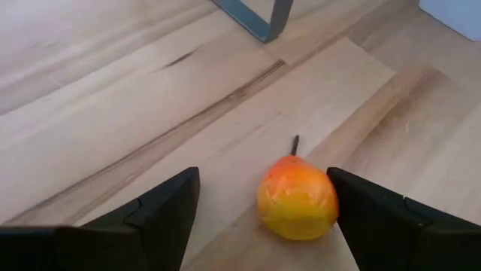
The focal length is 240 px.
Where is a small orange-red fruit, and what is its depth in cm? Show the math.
Location: (297, 197)
Opposite edges: (271, 167), (321, 235)
Size in pixels = √((321 - 271)² + (235 - 167)²) = 84 px
Real size ≈ 3.2 cm
Distance = focal length × real size / size in pixels = 240 × 3.2 / 84 = 9.1 cm
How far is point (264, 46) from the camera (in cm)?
14.9
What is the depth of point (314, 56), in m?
0.15
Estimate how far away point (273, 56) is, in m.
0.15
